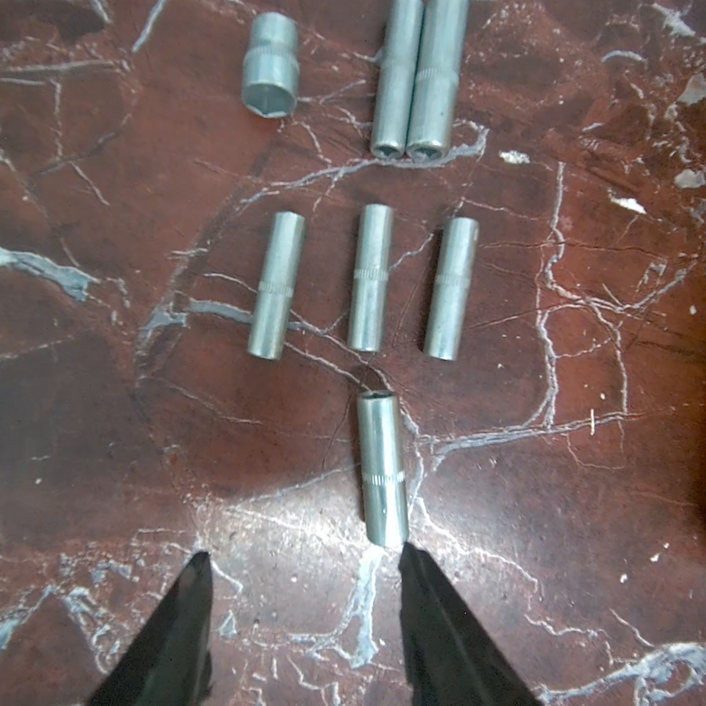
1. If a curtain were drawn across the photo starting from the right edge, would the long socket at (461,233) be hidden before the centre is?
Yes
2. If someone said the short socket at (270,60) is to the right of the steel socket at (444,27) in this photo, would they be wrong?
Yes
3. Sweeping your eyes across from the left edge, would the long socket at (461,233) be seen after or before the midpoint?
After
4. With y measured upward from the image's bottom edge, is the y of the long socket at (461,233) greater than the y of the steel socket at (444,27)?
No
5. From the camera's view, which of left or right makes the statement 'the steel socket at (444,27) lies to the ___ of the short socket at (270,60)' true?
Right
